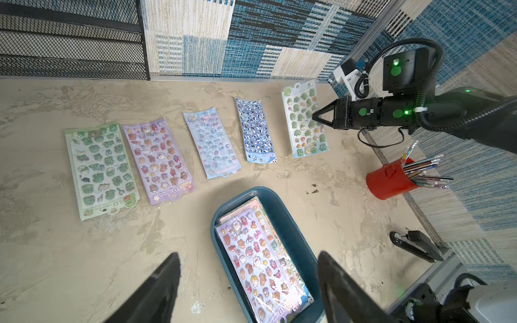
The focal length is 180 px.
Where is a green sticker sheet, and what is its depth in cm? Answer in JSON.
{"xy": [106, 192], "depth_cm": 35.0}
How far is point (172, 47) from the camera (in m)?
0.499
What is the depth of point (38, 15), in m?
0.342
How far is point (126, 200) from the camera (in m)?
0.355
